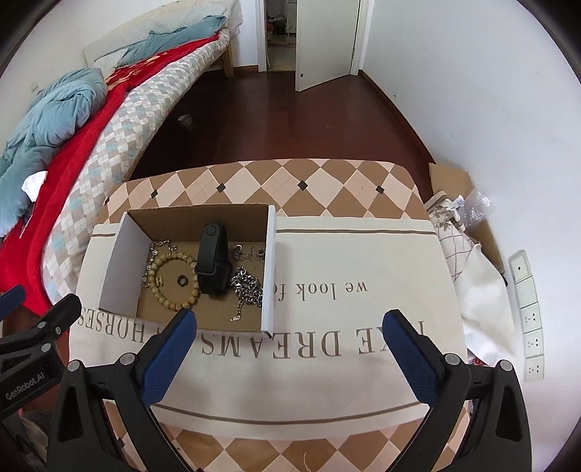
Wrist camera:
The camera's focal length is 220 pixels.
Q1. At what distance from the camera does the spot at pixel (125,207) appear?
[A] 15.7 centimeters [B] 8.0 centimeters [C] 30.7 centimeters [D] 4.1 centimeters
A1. C

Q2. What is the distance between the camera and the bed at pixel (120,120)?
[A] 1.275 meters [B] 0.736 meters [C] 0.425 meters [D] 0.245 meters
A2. C

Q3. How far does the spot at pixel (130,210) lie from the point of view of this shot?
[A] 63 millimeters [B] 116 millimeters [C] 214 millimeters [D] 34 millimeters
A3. C

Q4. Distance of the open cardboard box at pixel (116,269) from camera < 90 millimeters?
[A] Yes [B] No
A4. B

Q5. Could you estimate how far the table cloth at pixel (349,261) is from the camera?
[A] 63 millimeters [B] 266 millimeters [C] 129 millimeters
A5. B

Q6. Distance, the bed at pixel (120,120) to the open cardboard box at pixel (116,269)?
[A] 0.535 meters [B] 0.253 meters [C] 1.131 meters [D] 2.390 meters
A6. A

